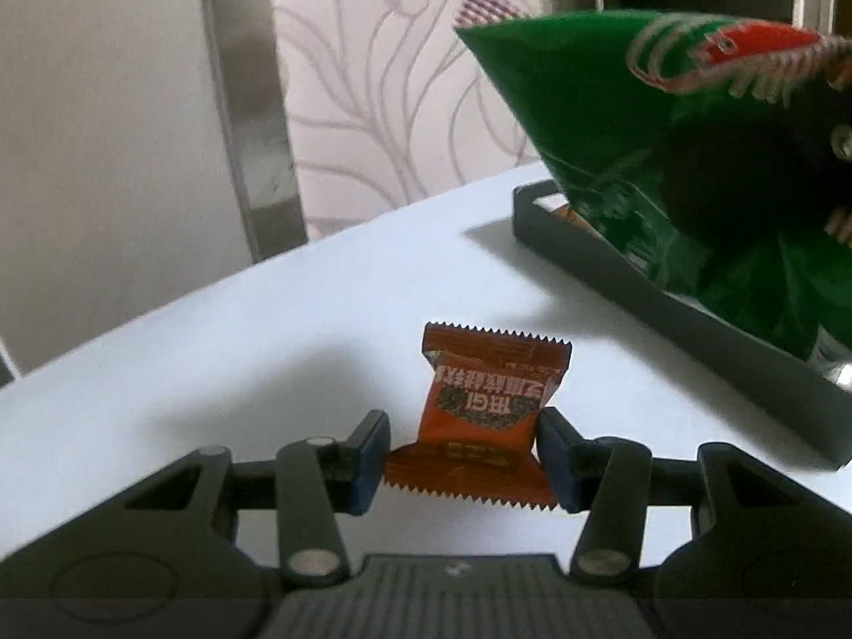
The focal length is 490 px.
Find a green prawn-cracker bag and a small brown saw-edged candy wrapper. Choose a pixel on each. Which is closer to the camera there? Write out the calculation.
Green prawn-cracker bag: at (594, 86), depth ≈ 8.3 cm
Small brown saw-edged candy wrapper: at (491, 387), depth ≈ 14.5 cm
Compare the depths: 8.3 < 14.5
Answer: green prawn-cracker bag
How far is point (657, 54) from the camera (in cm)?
7.5
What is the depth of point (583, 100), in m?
0.085
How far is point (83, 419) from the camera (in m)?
0.229
